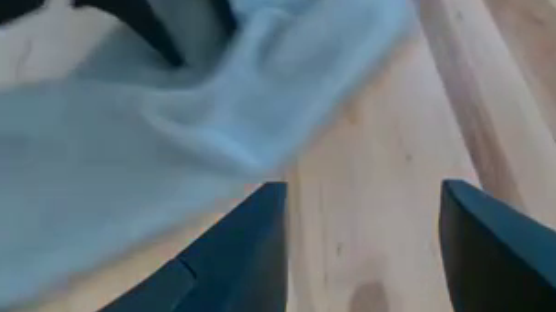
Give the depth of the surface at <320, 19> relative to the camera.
379 mm
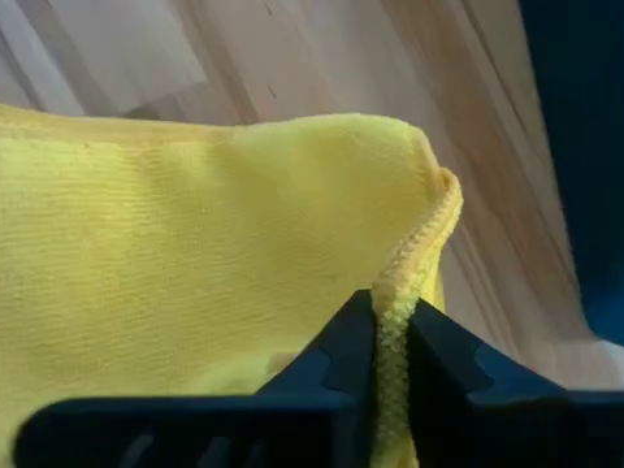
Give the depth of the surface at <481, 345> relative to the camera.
72 mm
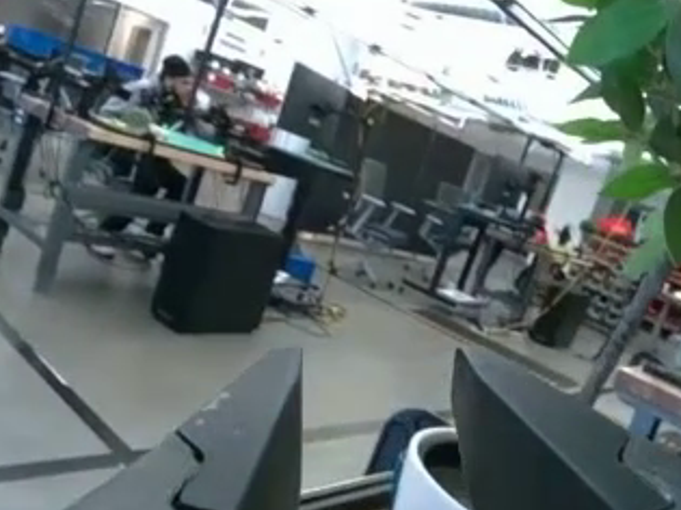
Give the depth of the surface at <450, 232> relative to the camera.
5234 mm
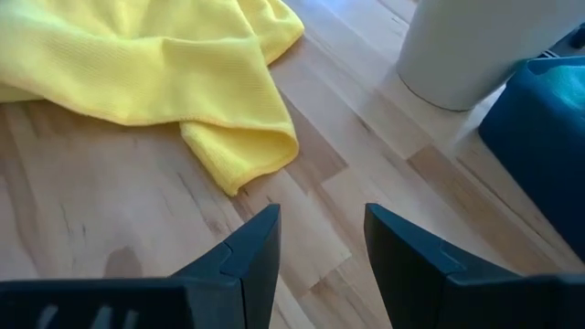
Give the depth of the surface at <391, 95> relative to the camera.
281 mm
